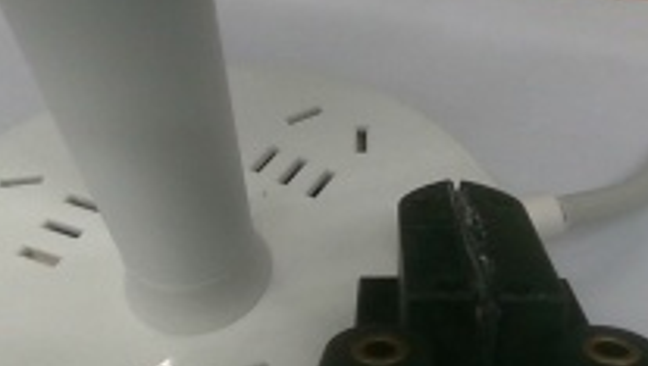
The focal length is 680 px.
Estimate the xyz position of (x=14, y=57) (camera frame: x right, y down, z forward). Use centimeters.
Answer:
(-9.0, -3.7, 21.0)

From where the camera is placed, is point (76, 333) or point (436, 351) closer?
point (436, 351)

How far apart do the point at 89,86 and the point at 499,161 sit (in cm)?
12.2

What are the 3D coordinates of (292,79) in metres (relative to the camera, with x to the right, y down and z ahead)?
(-0.006, -0.023, 0.153)

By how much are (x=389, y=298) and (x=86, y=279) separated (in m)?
0.058

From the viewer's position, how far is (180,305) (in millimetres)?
107

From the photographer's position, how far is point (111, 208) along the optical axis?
95mm

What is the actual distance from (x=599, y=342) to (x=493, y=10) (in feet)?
0.560

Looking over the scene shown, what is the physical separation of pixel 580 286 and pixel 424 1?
0.117 metres

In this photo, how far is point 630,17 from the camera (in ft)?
0.713

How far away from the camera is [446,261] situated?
0.264 feet

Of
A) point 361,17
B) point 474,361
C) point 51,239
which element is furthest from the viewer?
point 361,17

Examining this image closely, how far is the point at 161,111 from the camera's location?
81mm

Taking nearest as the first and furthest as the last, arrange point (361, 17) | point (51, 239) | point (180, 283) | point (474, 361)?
point (474, 361), point (180, 283), point (51, 239), point (361, 17)

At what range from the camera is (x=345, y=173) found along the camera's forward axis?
13.2 cm

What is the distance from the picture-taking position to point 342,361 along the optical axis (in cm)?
6.8

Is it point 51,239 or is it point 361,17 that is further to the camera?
point 361,17

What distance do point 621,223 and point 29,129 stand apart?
0.438ft

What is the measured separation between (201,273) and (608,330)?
0.193 feet

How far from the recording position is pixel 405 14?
0.724 feet

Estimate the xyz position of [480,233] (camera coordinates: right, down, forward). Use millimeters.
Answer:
(20, 7, 87)

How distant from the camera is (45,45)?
7.4 centimetres

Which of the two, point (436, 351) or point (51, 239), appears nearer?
point (436, 351)
